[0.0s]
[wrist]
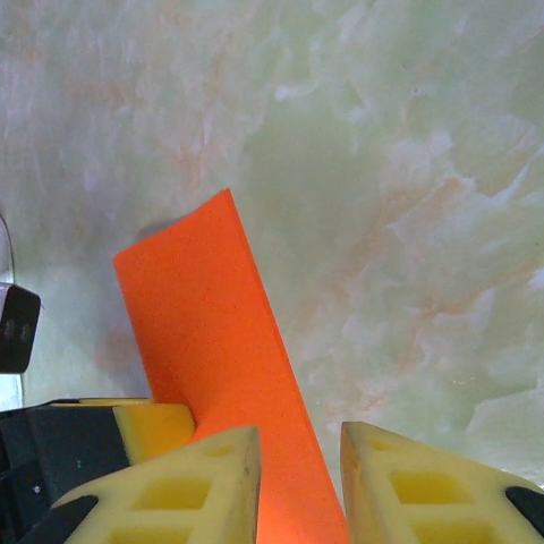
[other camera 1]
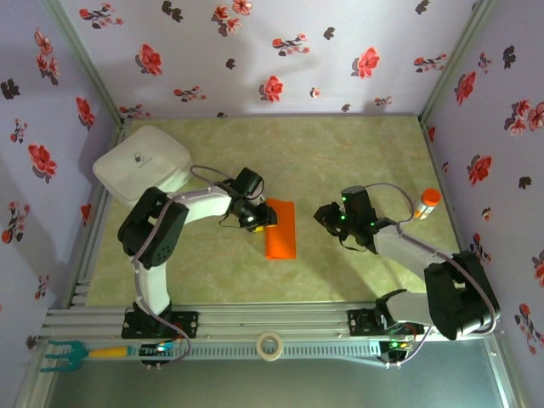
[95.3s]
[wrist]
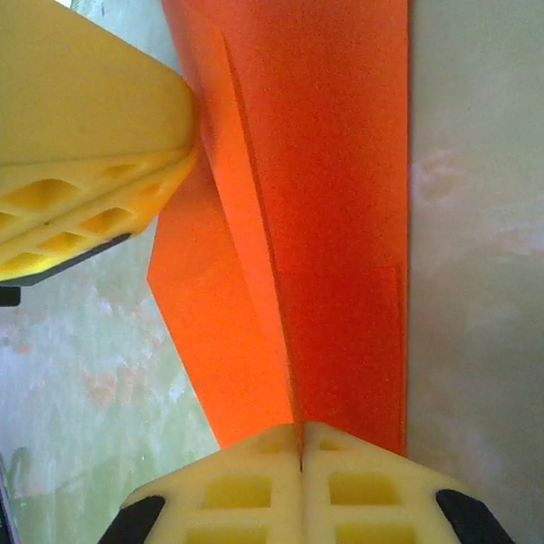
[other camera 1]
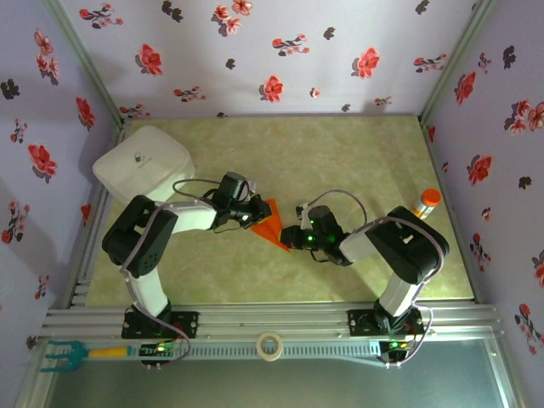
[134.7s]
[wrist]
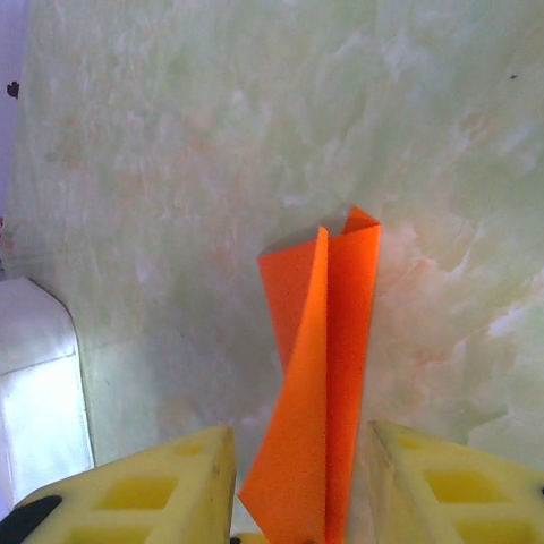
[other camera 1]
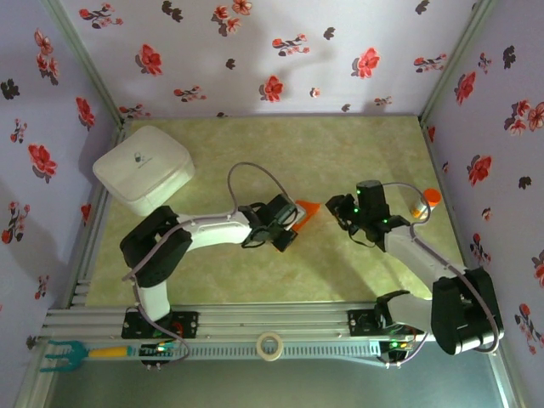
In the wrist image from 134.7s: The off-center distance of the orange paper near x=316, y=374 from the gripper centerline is 7mm right.
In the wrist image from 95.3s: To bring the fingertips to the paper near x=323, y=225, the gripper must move 5mm right, 39mm up and 28mm forward.
